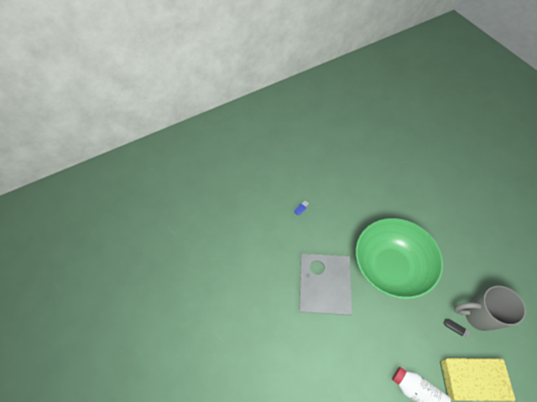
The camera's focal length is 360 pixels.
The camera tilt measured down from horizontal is 60 degrees.
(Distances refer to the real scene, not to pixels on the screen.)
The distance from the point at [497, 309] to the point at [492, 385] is 152 mm.
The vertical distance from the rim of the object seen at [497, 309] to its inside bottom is 93 mm.
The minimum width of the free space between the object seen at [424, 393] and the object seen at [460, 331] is 122 mm.
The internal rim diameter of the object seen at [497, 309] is 68 mm.
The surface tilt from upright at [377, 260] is 86 degrees.
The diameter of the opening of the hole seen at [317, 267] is 33 mm.
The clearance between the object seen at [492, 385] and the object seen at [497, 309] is 52 mm.
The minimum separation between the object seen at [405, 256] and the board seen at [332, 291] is 27 mm.
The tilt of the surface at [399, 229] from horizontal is 56 degrees.
